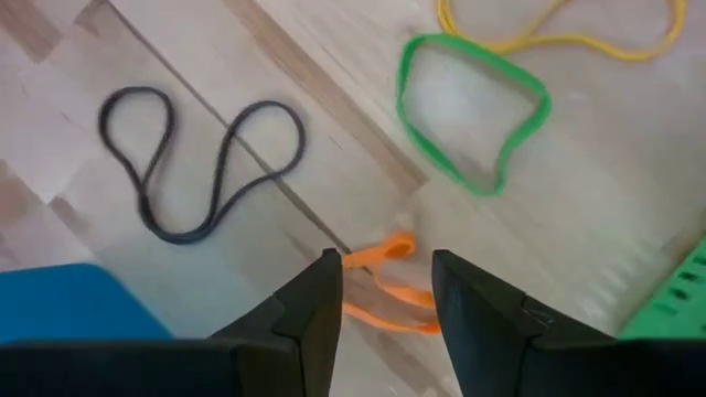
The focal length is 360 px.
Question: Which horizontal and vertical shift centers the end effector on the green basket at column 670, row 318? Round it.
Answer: Right: 10 cm, then down: 2 cm.

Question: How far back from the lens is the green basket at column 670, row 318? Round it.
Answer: 12 cm.

